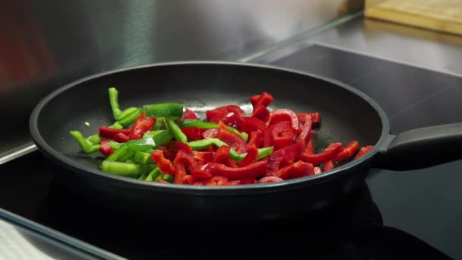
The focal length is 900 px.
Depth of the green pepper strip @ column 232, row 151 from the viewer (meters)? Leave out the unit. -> 0.718
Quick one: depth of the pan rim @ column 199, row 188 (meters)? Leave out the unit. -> 0.625
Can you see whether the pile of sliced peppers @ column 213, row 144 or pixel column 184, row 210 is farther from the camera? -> pile of sliced peppers @ column 213, row 144
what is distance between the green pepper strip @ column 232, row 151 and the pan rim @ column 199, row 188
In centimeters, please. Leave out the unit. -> 9.9
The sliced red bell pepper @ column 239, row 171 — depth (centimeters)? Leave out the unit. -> 69.6
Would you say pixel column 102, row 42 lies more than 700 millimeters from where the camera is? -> Yep
